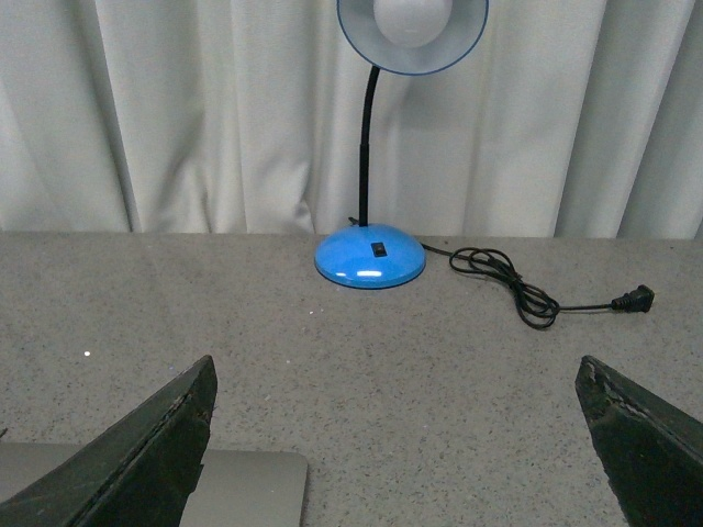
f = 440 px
hand lined up w/ the lamp at pixel [406, 37] to within 3 cm? (Y/N)
=> N
In the direction the gripper is pointing, how far off is the lamp at pixel [406, 37], in cm?
=> 31.9 cm
